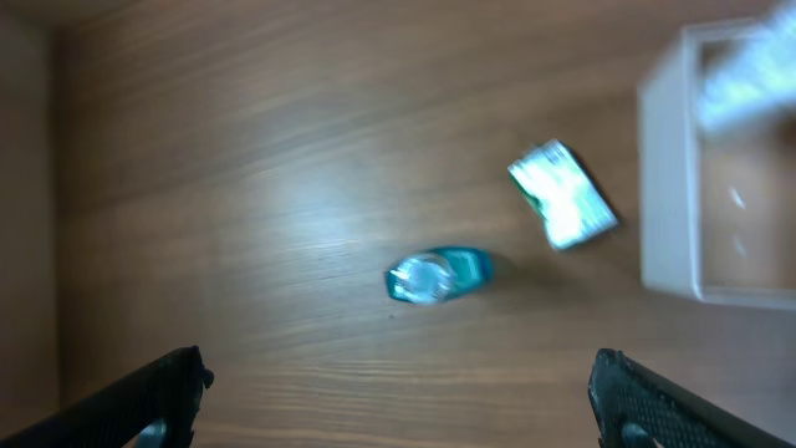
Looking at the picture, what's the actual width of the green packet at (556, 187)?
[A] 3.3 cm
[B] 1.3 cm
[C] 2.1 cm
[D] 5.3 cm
[D]
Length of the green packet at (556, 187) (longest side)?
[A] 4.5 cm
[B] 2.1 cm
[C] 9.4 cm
[C]
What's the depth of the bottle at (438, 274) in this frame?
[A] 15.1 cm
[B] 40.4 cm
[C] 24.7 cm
[C]
